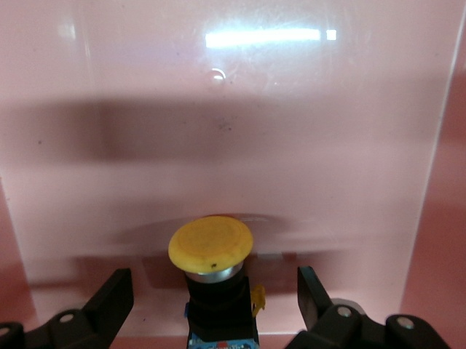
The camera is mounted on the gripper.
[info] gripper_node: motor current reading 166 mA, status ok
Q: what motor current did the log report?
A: 166 mA
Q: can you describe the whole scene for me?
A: a yellow round-topped push button with a silvery collar and a black body stands near the bottom of the view, between two black gripper fingers. behind it is a shiny pinkish surface with a bright white light reflection near the top and some blurry darker reflections.
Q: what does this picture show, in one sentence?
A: it shows a yellow mushroom-style push button on a black base between two black gripper fingers, in front of a shiny pink surface.
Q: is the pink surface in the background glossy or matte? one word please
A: glossy
